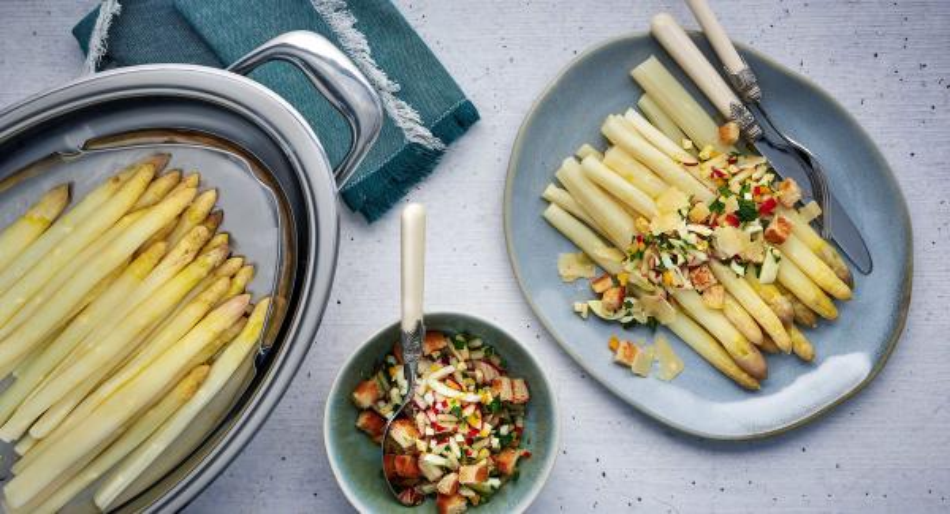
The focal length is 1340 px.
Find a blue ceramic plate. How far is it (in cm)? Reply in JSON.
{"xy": [699, 377], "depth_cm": 94.4}
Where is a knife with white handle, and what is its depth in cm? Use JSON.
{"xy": [756, 130], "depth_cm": 93.2}
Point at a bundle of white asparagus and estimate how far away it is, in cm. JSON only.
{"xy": [695, 234], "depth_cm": 90.8}
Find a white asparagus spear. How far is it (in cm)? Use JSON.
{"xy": [187, 410], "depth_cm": 82.4}
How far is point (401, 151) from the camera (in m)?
0.934
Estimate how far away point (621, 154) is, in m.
0.937
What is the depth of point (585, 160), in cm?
92.9
